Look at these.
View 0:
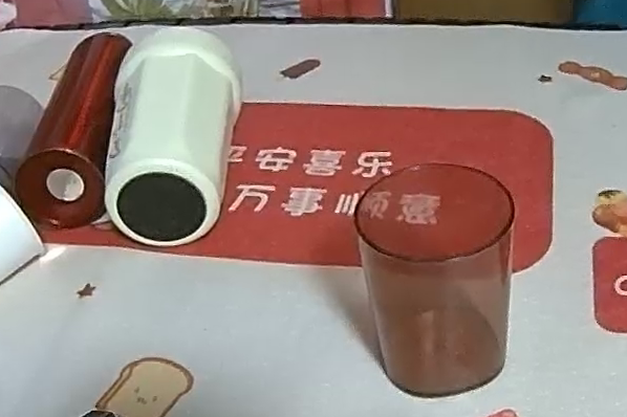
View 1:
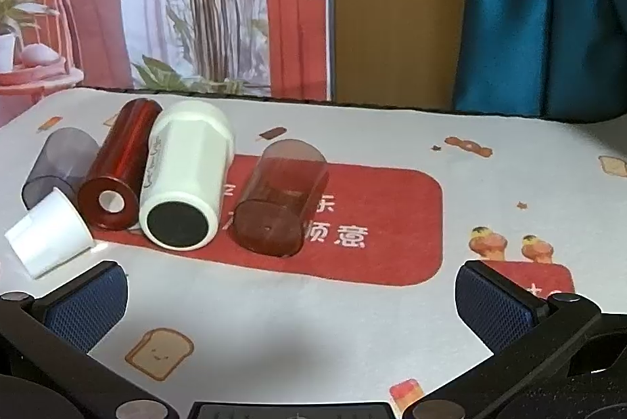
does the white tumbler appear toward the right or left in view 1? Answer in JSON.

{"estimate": "left"}

